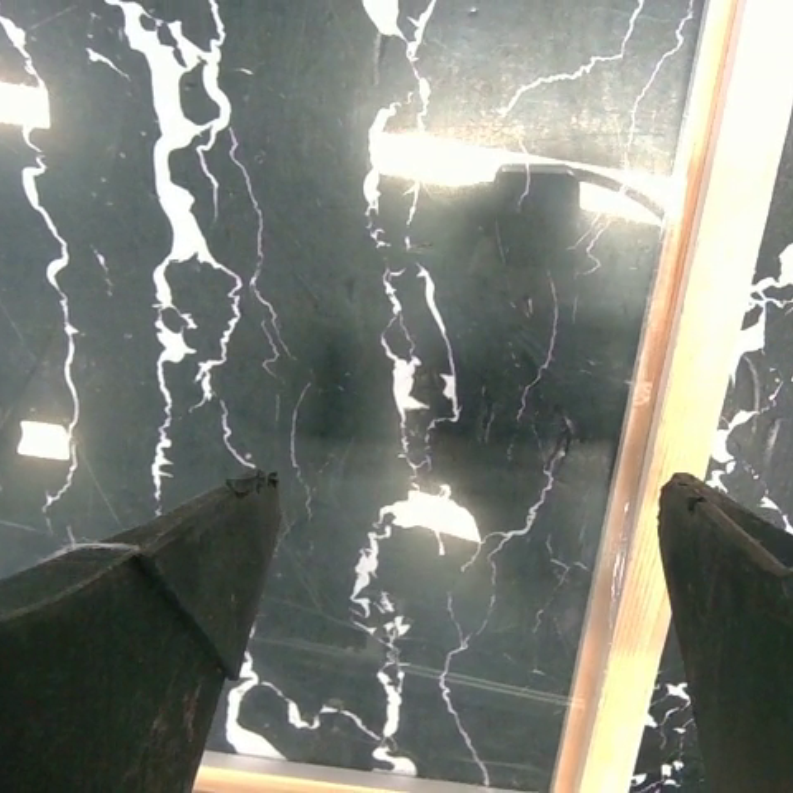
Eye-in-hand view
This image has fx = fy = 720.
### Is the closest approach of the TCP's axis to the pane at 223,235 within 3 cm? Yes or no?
no

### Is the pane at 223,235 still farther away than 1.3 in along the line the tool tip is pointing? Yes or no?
yes

